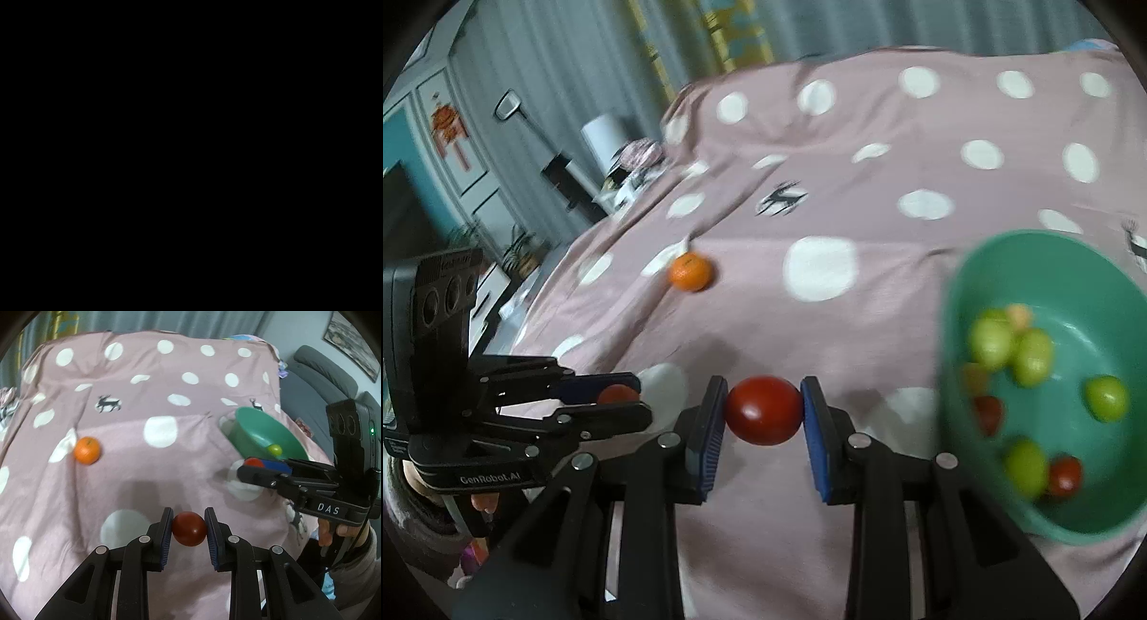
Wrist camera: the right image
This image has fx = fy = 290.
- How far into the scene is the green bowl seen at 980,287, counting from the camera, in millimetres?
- Roughly 161mm from the viewpoint.
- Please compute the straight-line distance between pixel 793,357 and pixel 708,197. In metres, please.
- They're about 0.357m apart.
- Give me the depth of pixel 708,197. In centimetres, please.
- Around 47.2cm.
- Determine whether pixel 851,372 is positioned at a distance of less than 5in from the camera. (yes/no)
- no
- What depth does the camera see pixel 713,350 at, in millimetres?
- The camera is 257mm from pixel 713,350.
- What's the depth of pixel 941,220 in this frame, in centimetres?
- Around 28.4cm.
